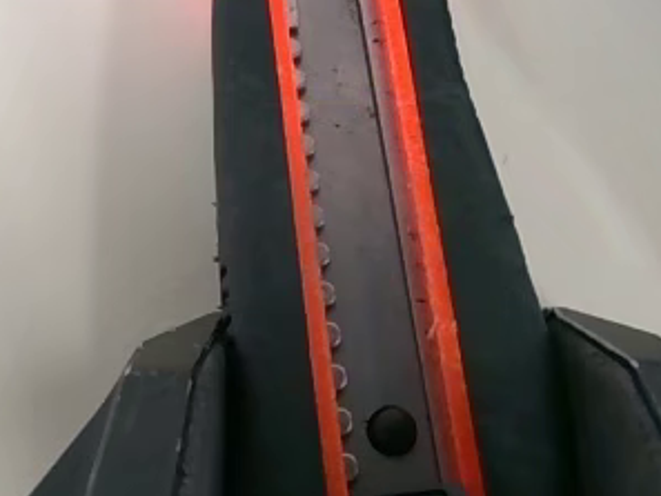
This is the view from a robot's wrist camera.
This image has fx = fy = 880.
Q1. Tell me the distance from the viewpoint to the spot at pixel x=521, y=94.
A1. 11.9 cm

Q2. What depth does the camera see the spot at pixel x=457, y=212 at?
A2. 9.1 cm

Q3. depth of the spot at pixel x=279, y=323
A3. 8.6 cm

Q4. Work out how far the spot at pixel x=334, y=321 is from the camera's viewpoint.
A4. 9.0 cm

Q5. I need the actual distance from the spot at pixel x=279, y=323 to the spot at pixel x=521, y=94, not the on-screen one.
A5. 5.3 cm

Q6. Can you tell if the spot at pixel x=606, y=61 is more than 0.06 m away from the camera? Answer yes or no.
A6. yes

